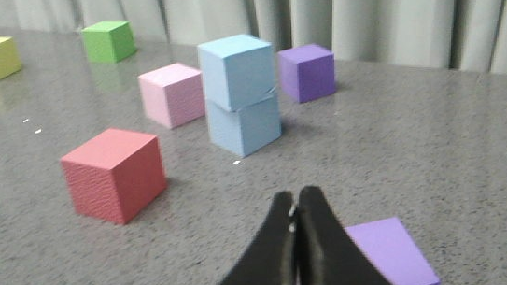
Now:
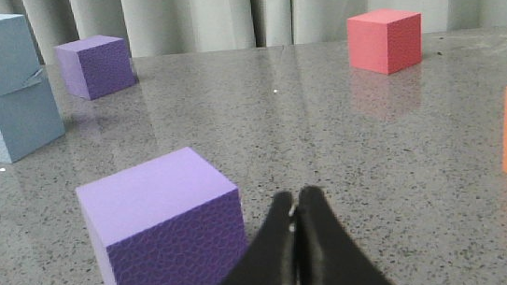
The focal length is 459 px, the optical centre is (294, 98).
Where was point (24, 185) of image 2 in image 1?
[253, 183]
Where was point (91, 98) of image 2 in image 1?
[300, 102]
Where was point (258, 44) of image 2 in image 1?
[452, 64]
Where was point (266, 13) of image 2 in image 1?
[468, 37]
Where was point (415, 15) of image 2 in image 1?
out of view
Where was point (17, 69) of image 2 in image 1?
[258, 87]
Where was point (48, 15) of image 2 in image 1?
[270, 10]
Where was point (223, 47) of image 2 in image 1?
[417, 62]
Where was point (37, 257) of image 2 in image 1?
hidden
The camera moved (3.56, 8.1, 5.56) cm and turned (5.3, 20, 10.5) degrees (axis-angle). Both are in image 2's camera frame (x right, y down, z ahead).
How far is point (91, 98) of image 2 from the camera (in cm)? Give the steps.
In image 1: (300, 102)
Lens distortion: small
Without the rotation = (300, 102) rotated by (-5.3, -20, -10.5) degrees = (139, 160)
Shift in y = 160 - 98 = 62 px
Pixels from centre = 160 - 98 = 62 px
Depth = (focal length · move down - pixels from centre · move ahead) / shift = (459 · 8.1 - 62 · 5.56) / 62 = (3717.9 - 344.72) / 62 = 3373.18 / 62 = 54.4 cm
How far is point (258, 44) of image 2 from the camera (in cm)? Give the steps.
In image 1: (452, 64)
Lens distortion: small
Without the rotation = (452, 64) rotated by (-5.3, -20, -10.5) degrees = (282, 95)
Shift in y = 95 - 44 = 51 px
Pixels from centre = 95 - 98 = -3 px
Depth = (focal length · move down - pixels from centre · move ahead) / shift = (459 · 8.1 - (-3) · 5.56) / 51 = (3717.9 - (-16.68)) / 51 = 3734.58 / 51 = 73.2 cm
